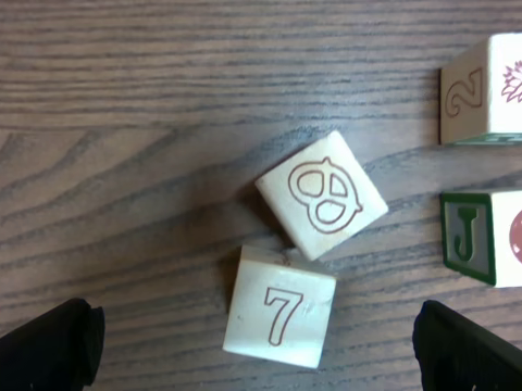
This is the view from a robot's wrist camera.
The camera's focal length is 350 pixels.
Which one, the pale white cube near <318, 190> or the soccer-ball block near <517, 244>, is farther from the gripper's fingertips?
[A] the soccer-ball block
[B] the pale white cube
A
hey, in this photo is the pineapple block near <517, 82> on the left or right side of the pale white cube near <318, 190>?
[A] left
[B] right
B
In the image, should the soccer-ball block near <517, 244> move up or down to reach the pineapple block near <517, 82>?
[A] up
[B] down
A
